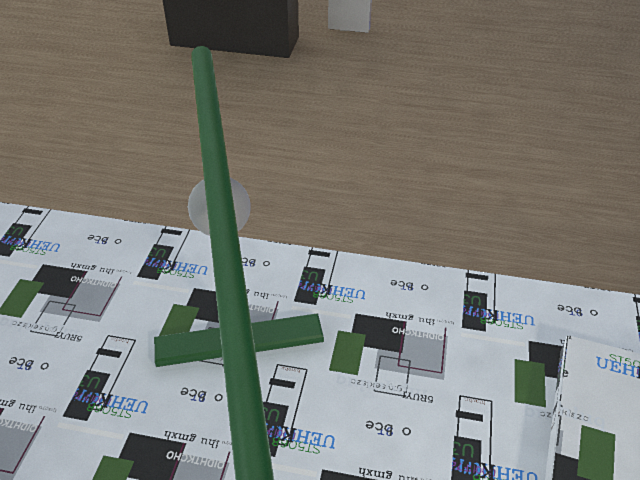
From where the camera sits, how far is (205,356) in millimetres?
645

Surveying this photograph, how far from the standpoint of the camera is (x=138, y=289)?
714 millimetres

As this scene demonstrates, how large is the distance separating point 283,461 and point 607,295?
376mm

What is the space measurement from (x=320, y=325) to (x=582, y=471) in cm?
26.2

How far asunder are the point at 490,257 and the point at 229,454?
1.249 meters

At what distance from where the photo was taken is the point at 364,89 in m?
2.266

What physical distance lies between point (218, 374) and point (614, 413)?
350mm

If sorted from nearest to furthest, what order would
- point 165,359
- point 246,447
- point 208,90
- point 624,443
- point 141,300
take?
1. point 246,447
2. point 208,90
3. point 624,443
4. point 165,359
5. point 141,300

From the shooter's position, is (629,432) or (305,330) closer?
(629,432)

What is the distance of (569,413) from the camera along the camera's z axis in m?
0.581

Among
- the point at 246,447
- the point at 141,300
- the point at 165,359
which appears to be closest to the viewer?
the point at 246,447

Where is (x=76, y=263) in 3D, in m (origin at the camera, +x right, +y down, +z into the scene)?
(-0.263, 0.025, 0.740)

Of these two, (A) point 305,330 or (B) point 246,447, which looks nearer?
(B) point 246,447

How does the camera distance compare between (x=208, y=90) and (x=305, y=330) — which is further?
(x=305, y=330)

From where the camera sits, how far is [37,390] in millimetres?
626

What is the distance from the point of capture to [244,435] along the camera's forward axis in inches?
9.64

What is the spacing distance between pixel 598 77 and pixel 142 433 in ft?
7.112

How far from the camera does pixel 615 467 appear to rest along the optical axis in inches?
21.49

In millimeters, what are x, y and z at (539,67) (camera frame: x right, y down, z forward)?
(758, -596, 2367)

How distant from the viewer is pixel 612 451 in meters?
0.556

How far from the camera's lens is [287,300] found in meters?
0.703

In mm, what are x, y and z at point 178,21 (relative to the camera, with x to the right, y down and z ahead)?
(-494, -762, 2391)

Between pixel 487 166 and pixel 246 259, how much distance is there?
1.374 metres
